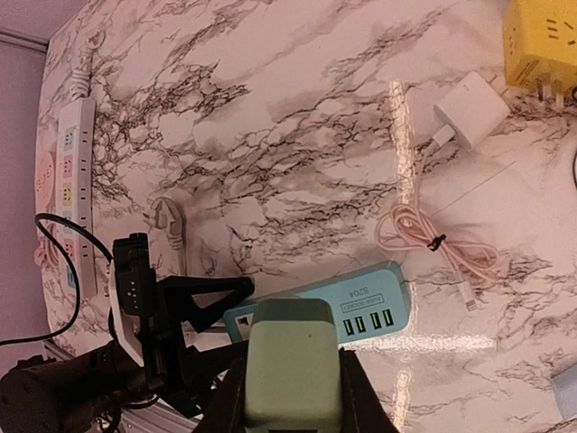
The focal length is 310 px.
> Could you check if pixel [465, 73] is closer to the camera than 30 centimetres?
Yes
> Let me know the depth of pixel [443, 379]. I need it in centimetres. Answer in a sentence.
The camera is 21.6 centimetres from pixel [443, 379].
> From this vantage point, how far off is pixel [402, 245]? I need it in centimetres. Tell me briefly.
Maybe 23.1 centimetres.
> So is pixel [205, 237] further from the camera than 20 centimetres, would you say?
Yes
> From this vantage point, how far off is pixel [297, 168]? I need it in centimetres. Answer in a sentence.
It's about 26.6 centimetres away.
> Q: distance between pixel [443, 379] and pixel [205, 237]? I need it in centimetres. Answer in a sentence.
It's about 26.4 centimetres.
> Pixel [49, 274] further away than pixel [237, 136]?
Yes
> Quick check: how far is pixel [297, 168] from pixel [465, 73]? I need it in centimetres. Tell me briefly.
roughly 16.5 centimetres
